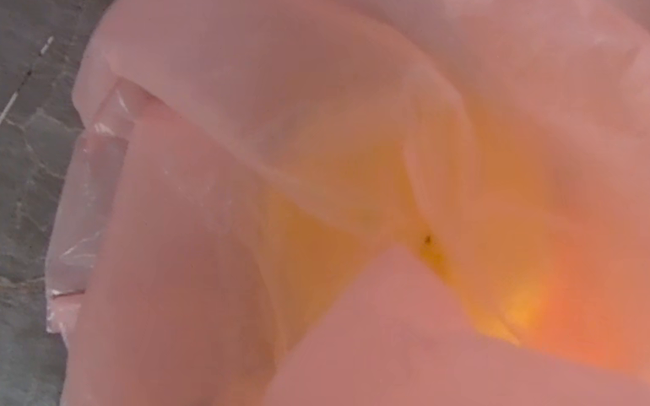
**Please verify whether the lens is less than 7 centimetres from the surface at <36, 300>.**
No

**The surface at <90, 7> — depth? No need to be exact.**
15 centimetres

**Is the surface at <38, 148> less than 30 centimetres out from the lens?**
Yes

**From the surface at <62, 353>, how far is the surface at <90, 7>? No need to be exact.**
8 centimetres

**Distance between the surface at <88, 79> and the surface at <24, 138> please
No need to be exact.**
2 centimetres

